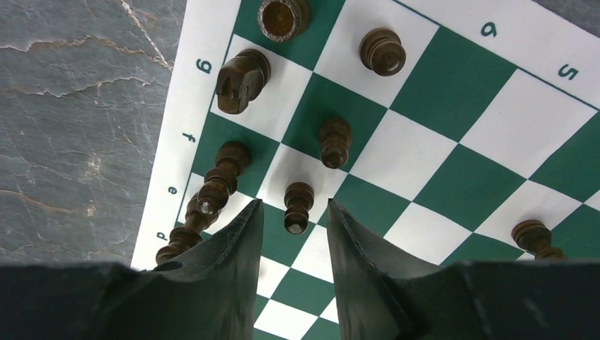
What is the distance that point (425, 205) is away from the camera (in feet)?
0.517

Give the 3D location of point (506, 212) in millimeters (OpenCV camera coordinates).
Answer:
(107, 22, 155)

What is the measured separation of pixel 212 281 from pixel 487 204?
146mm

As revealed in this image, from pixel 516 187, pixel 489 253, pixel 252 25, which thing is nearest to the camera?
pixel 252 25

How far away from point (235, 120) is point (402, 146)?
7.9 cm

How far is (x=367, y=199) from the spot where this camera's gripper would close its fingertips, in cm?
3.9

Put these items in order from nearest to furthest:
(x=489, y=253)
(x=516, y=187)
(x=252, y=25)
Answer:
(x=252, y=25), (x=516, y=187), (x=489, y=253)

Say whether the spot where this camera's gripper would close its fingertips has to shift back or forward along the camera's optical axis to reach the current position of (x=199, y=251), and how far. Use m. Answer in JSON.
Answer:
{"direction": "back", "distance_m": 0.064}

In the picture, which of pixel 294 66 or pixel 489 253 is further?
pixel 489 253

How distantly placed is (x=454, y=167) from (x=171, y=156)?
0.464 ft

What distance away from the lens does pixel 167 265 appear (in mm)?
74

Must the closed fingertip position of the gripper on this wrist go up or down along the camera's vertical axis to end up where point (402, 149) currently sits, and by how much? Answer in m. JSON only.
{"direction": "up", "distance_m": 0.027}

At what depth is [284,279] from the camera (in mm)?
195

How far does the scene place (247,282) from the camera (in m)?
0.102

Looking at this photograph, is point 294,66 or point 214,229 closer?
point 294,66

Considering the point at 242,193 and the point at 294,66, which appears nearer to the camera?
the point at 294,66

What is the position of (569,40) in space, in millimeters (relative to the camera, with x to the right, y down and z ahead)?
(103, -49, 115)

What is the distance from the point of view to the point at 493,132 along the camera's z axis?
135 mm

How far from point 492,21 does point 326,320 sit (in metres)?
0.196

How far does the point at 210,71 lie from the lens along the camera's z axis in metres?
0.134

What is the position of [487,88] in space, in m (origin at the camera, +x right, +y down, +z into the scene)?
(0.079, -0.034, 0.126)

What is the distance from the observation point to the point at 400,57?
100 mm

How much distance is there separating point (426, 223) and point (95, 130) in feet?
0.590

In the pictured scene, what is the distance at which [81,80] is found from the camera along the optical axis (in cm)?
14.3

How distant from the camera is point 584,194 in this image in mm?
146

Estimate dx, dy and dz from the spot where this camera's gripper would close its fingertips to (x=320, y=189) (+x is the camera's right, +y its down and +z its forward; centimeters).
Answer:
(1.3, -0.8, 1.0)

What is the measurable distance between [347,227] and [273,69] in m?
0.074
